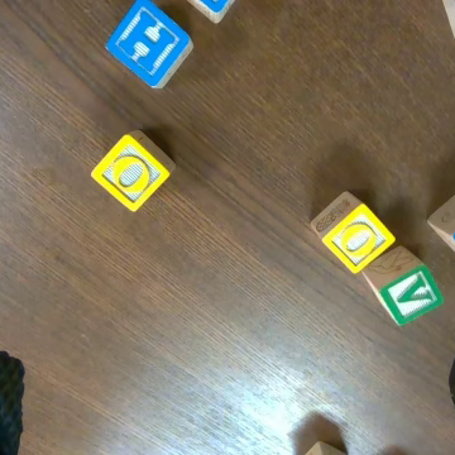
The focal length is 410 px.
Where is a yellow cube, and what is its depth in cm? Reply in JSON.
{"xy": [132, 171], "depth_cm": 21.3}
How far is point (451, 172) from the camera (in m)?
0.244
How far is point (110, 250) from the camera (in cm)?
25.9
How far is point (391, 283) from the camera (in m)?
0.234
